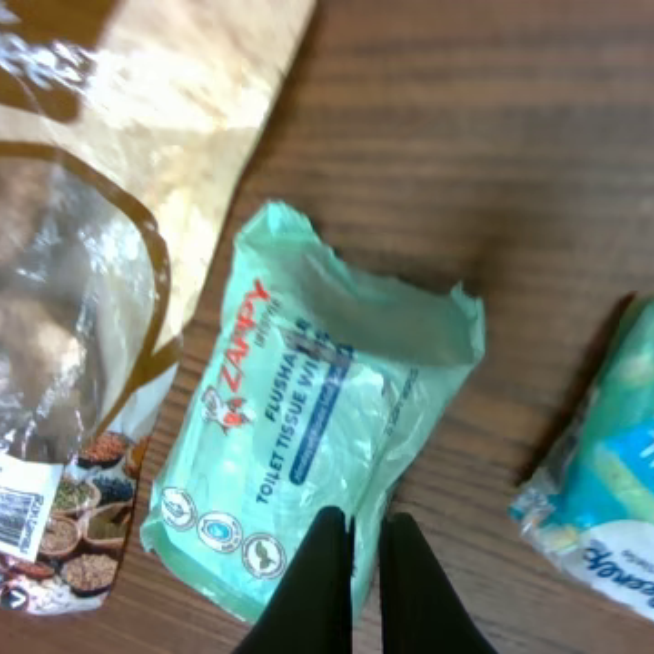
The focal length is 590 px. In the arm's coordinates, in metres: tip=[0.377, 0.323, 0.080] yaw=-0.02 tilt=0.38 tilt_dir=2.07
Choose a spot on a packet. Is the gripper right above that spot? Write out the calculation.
Packet: at (347, 351)
Going straight down, the gripper lands at: (427, 437)
Error right in the image ≈ -0.019 m
Error up in the image ≈ 0.023 m
Image right, in the arm's axes = (cos(yaw), sin(yaw)) = (cos(-0.02), sin(-0.02)) = (1.000, -0.020)
Image up, in the arm's axes = (-sin(yaw), cos(yaw)) = (0.020, 1.000)
Move = error right × image right + error up × image up = -0.019 × (1.000, -0.020) + 0.023 × (0.020, 1.000) = (-0.019, 0.023) m
Goal = tip + move = (0.377, 0.323) + (-0.019, 0.023) = (0.358, 0.346) m
Distance to move = √((-0.019)² + 0.023²) = 0.030 m
Lined up (within 0.02 m)? 0.030 ≥ 0.02, so no
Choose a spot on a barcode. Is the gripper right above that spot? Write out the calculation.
Barcode: at (13, 507)
Going straight down, the gripper lands at: (427, 437)
Error right in the image ≈ -0.130 m
Error up in the image ≈ -0.033 m
Image right, in the arm's axes = (cos(yaw), sin(yaw)) = (cos(-0.02), sin(-0.02)) = (1.000, -0.020)
Image up, in the arm's axes = (-sin(yaw), cos(yaw)) = (0.020, 1.000)
Move = error right × image right + error up × image up = -0.130 × (1.000, -0.020) + (-0.033) × (0.020, 1.000) = (-0.131, -0.030) m
Goal = tip + move = (0.377, 0.323) + (-0.131, -0.030) = (0.246, 0.293) m
Distance to move = √((-0.131)² + (-0.030)²) = 0.134 m
Lined up (within 0.02 m)? 0.134 ≥ 0.02, so no
